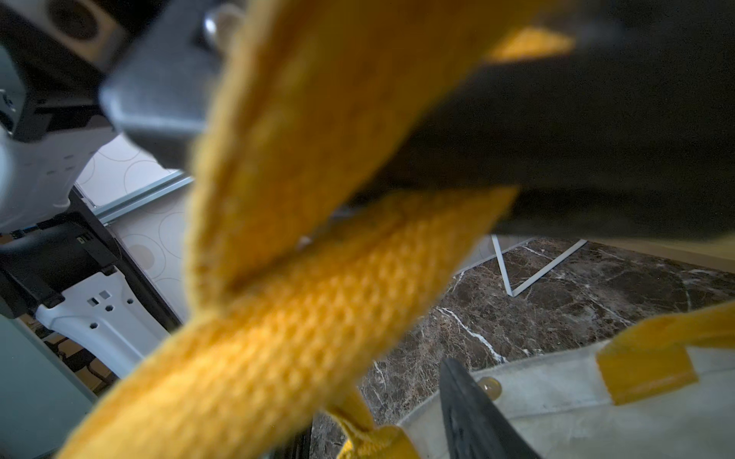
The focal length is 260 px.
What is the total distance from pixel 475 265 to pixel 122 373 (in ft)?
1.991

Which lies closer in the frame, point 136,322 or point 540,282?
point 136,322

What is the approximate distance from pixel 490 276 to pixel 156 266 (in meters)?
0.729

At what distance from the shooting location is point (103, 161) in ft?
1.691

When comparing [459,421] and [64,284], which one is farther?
[64,284]

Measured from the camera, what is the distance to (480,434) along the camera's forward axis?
0.205 feet

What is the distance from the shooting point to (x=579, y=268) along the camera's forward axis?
1.527 feet

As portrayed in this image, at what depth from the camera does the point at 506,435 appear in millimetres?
61

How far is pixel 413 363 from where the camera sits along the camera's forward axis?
0.436 metres

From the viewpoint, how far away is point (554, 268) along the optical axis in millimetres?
489

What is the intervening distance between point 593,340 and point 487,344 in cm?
13.5

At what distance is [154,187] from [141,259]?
0.520 feet

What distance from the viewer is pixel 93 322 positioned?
265mm

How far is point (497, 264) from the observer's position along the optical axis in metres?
0.565

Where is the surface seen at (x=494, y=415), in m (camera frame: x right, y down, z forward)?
(0.033, 0.046, 0.067)

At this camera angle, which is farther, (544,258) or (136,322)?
(544,258)

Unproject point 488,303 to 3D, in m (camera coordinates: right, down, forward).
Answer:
(0.227, 0.134, 0.482)
